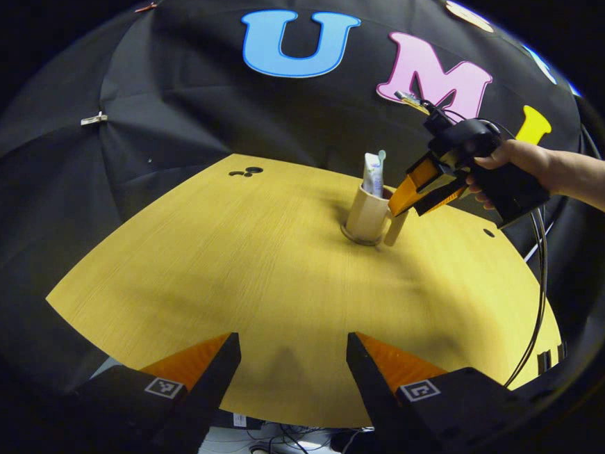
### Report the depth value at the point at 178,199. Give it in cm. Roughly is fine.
43 centimeters.

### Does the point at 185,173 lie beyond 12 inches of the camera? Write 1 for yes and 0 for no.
1

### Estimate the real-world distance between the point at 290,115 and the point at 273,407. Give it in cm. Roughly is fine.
74 centimeters.

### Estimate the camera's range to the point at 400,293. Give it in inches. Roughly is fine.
12 inches.

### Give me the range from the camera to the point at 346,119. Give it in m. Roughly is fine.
0.60 meters.

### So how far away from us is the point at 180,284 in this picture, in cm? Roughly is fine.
26 centimeters.

